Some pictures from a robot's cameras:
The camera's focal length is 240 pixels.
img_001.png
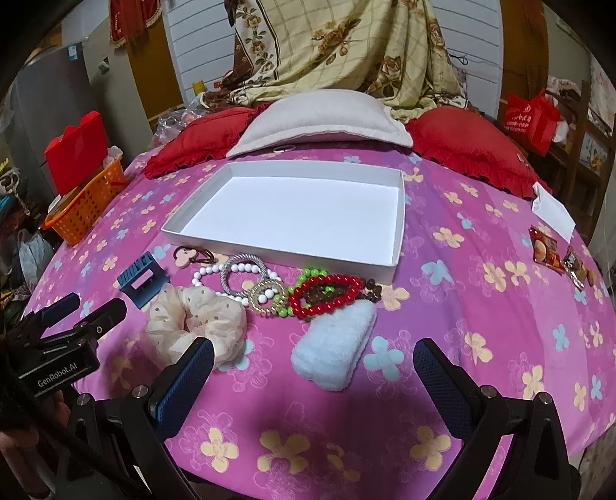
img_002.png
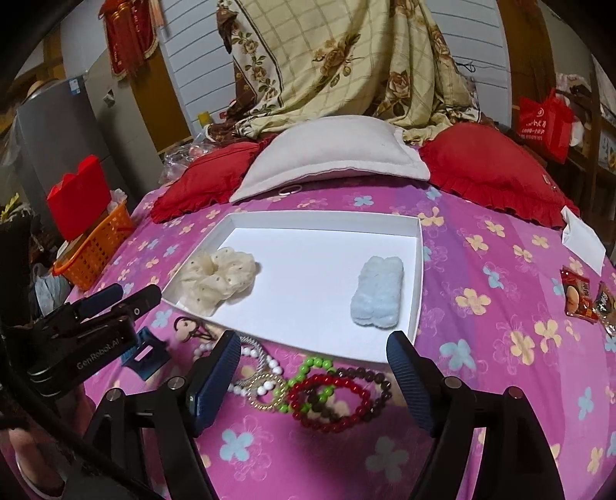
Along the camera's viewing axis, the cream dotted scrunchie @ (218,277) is 0.29 meters out.
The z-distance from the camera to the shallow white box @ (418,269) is 0.25 meters.
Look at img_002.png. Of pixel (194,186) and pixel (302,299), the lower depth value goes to pixel (302,299).
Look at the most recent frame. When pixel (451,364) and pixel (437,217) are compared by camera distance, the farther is pixel (437,217).
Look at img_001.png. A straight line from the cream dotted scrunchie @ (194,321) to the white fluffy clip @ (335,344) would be 0.15 meters long.
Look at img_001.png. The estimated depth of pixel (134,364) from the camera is 0.21 meters.
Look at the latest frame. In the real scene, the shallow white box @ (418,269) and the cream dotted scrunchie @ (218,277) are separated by 0.25 meters, point to point.
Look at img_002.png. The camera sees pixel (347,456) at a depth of 0.16 meters.
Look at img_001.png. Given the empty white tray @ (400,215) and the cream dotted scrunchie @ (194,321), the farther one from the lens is the empty white tray.
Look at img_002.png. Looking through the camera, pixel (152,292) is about 0.17 meters away.
